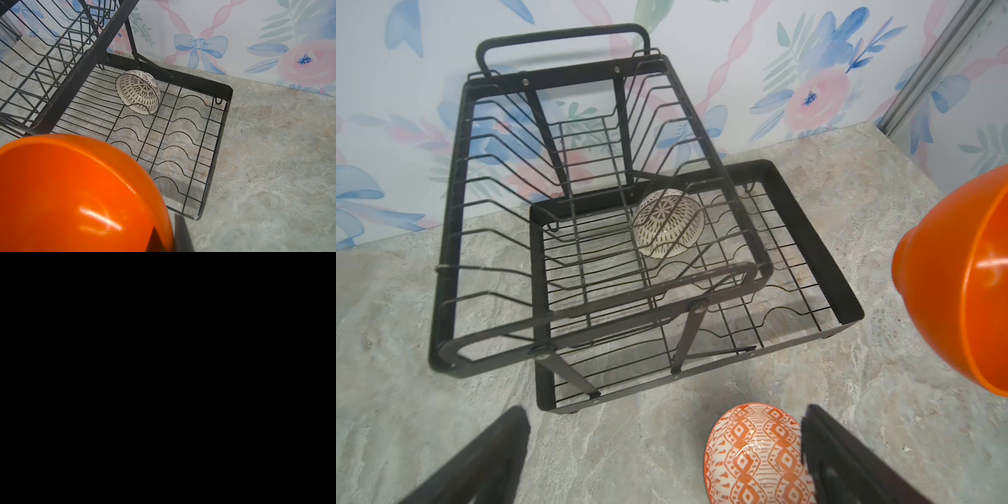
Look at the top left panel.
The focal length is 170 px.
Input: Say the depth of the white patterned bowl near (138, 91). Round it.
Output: Around 17 in
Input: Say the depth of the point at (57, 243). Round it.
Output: Around 5 in
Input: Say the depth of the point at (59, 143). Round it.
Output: Around 3 in
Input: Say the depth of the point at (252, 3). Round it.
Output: Around 13 in
